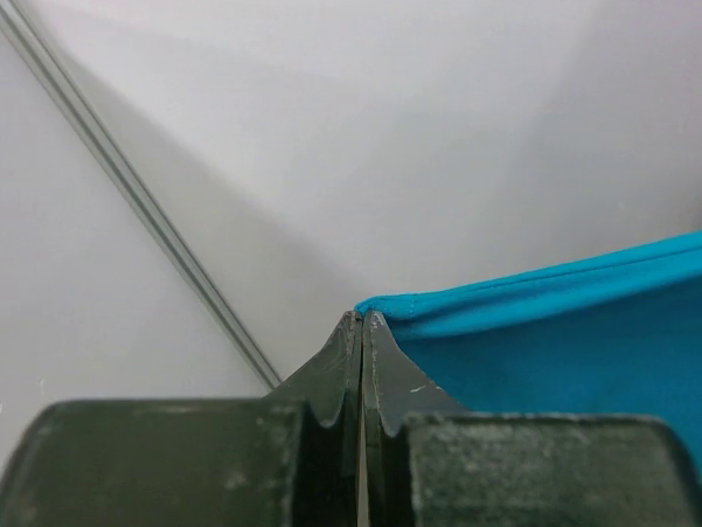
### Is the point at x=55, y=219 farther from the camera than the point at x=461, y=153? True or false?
false

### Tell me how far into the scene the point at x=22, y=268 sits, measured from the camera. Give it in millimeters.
496 mm

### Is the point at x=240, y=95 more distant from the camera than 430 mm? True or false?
true

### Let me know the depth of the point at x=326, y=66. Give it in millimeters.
715 mm

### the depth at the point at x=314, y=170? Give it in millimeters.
785 mm

